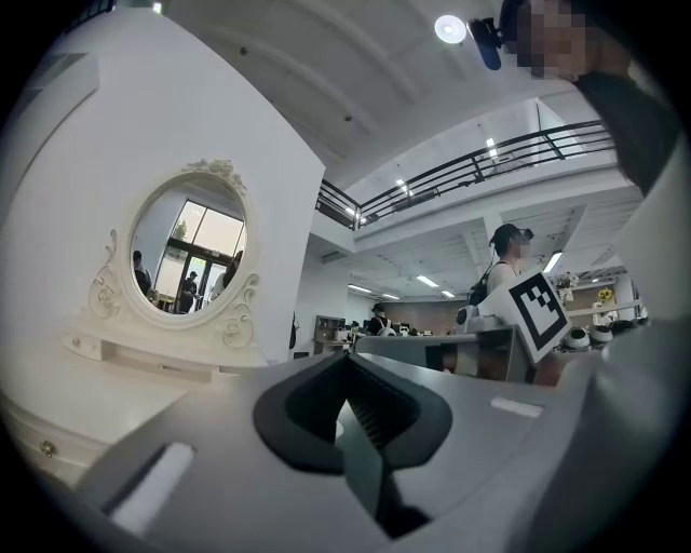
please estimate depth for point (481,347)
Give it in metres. Roughly 0.10m.
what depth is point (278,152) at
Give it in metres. Close to 0.77m.
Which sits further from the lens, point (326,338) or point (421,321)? Point (421,321) is farther.
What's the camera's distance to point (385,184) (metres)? Estimated at 4.06m.
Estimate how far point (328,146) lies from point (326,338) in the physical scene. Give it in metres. About 5.19m.
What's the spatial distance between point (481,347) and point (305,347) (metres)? approx 3.92m
